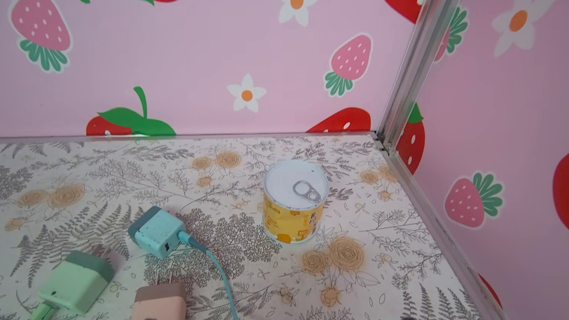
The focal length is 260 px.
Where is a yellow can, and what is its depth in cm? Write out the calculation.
Location: (296, 187)
Edges: (263, 201), (325, 201)
Apparent size = 325 - 263 = 62 px
Actual size: about 6.6 cm
Depth = focal length * actual size / apparent size = 260 * 6.6 / 62 = 27.7 cm
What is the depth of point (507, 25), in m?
0.284
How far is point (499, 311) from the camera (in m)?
0.283
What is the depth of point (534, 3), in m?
0.257
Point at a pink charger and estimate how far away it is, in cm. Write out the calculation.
Location: (160, 303)
Edges: (133, 310), (185, 314)
Apparent size = sqrt((185 - 133)^2 + (314 - 310)^2) = 52 px
Actual size: about 4.4 cm
Depth = focal length * actual size / apparent size = 260 * 4.4 / 52 = 22.0 cm
